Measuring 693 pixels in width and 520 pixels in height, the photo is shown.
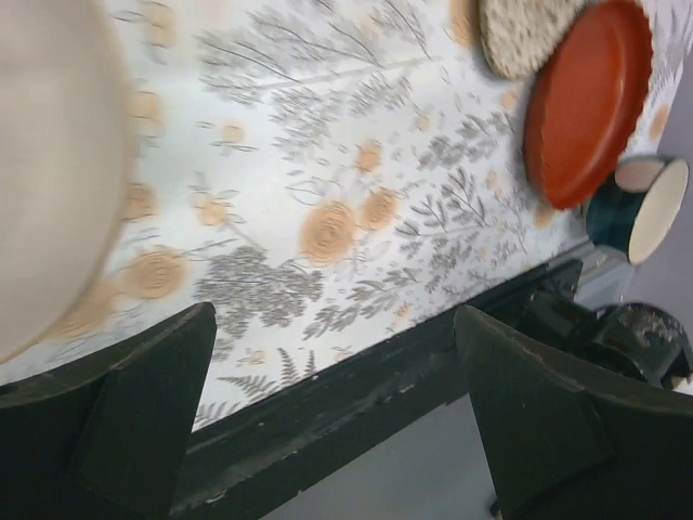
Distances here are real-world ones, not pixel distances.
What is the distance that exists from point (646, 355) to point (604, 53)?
0.864ft

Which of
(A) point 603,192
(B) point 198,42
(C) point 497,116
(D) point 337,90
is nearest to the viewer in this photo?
(B) point 198,42

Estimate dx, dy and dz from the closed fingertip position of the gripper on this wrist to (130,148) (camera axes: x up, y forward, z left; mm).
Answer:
(69, 38, 91)

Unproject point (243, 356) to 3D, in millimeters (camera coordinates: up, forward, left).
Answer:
(-59, 269, 60)

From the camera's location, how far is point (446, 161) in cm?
30.9

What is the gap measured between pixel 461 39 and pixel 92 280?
0.852 feet

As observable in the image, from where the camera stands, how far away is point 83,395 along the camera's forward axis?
74 millimetres

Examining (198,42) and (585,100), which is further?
(585,100)

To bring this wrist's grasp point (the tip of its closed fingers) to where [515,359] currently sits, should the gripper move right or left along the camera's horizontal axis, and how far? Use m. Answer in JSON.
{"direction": "right", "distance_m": 0.043}

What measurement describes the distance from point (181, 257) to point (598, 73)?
15.27 inches

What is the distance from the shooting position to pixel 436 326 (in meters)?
0.39

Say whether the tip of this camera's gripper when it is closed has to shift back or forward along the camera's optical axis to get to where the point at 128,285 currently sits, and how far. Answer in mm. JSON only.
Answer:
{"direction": "forward", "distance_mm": 61}

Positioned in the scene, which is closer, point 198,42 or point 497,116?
point 198,42

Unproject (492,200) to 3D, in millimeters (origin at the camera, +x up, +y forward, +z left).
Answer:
(54, 360, -131)

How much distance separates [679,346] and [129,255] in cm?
43.5

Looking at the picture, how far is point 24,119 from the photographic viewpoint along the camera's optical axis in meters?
0.16

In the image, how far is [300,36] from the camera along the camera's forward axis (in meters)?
0.21

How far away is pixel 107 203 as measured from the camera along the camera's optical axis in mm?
191

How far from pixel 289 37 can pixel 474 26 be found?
13.8 cm

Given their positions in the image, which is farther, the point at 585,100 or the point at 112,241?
the point at 585,100

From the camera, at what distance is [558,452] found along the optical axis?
81mm

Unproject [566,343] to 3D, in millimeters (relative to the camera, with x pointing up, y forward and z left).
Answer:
(-77, 406, -220)

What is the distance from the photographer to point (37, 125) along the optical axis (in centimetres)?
16.6

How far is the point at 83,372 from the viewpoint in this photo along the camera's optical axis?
0.277ft

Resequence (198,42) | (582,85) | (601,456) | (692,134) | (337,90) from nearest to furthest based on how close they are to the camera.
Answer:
(601,456) < (198,42) < (337,90) < (582,85) < (692,134)

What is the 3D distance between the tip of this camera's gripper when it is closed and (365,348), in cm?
19.6

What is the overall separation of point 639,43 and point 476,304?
0.27 metres
